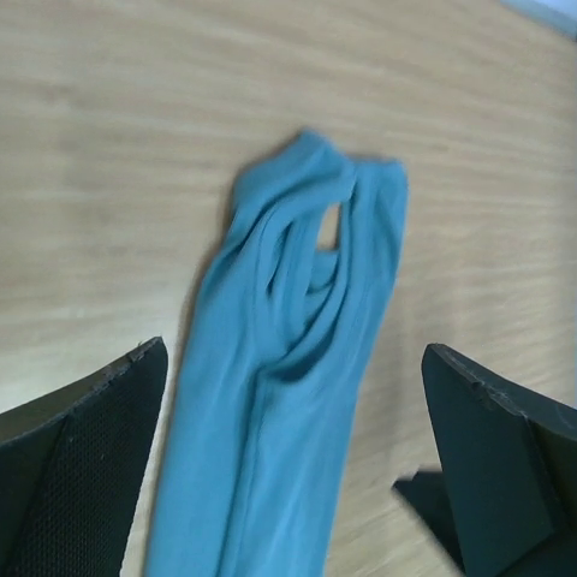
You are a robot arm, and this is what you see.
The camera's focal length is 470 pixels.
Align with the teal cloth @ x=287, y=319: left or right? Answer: left
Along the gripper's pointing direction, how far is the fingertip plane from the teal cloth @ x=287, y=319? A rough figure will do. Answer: 0.11 meters
